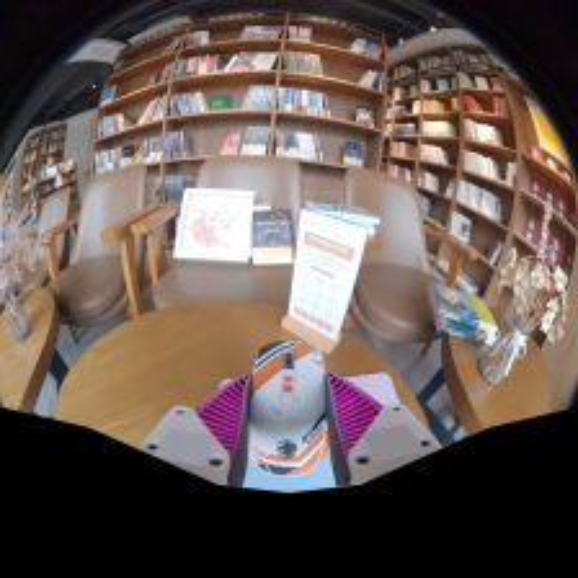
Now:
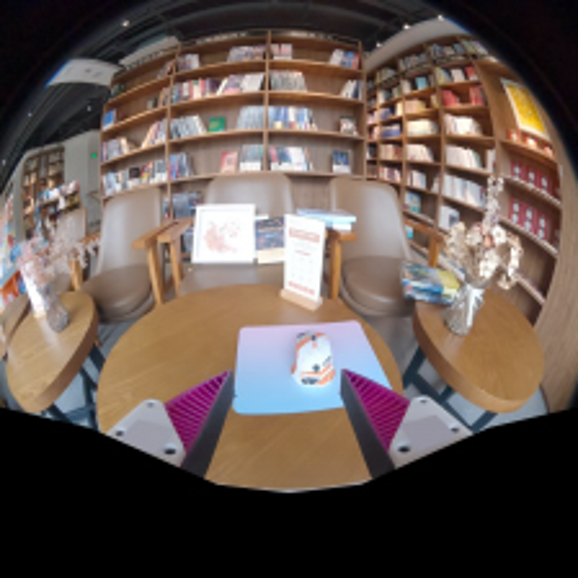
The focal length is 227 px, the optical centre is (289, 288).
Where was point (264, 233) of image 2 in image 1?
[263, 227]
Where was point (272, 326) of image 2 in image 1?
hidden
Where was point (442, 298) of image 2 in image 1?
[476, 333]
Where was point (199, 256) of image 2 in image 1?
[183, 250]
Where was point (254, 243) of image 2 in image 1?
[250, 239]
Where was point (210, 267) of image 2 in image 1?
[195, 264]
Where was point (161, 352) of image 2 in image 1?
[116, 403]
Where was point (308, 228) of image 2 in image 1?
[335, 236]
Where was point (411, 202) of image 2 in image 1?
[421, 205]
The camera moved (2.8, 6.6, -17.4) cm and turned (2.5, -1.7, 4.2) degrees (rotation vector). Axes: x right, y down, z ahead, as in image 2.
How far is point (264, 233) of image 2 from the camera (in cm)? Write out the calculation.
Same point in image 1: (263, 227)
Lens distortion: small
With the camera's turn undone = (263, 227) rotated by (-2.5, 1.7, -4.2) degrees = (266, 239)
Parallax in y = 239 - 233 = 6 px, too small to triangulate
Depth ~ 100.1 cm
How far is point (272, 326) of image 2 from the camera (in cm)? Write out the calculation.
Same point in image 1: hidden, so can't triangulate
Depth ~ 47.7 cm
